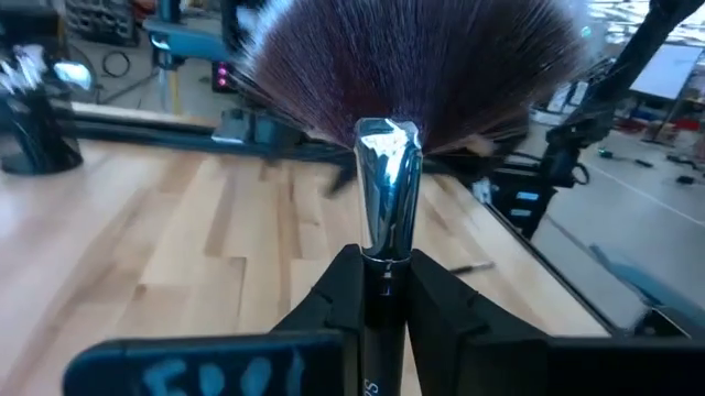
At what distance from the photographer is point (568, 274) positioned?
0.439 meters

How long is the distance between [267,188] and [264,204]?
0.044 m

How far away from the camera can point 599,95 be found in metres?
0.657

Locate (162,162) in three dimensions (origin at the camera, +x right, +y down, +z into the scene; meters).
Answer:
(-0.280, -0.057, 0.514)

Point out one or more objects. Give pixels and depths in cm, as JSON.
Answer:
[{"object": "fan brush", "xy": [388, 132], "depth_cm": 8.5}]

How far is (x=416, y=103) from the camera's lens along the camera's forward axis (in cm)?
8.7

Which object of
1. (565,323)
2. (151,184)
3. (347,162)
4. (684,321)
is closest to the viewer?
(684,321)

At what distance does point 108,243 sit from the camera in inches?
13.40

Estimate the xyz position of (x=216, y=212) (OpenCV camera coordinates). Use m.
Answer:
(-0.165, 0.014, 0.421)

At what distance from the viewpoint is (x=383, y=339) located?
94 mm

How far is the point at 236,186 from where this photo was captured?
0.489 meters

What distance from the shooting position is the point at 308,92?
3.58 inches

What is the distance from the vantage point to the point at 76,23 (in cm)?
375.7

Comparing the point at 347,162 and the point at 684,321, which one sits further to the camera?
the point at 347,162

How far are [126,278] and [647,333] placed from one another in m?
0.462

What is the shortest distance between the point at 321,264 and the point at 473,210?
0.291 meters

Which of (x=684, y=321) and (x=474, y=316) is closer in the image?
(x=474, y=316)

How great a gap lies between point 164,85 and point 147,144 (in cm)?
54.2
